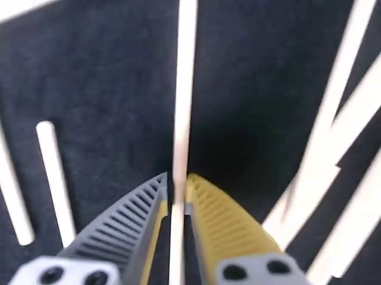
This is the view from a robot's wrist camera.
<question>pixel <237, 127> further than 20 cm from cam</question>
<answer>No.</answer>
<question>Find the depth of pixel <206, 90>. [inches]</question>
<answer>4.7 in.</answer>
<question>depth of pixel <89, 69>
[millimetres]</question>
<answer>117 mm.</answer>
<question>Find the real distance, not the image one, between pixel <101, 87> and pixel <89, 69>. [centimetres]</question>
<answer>0.9 cm.</answer>
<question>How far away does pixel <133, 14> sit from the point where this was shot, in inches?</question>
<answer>4.2 in.</answer>
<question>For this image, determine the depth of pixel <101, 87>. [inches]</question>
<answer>4.7 in.</answer>
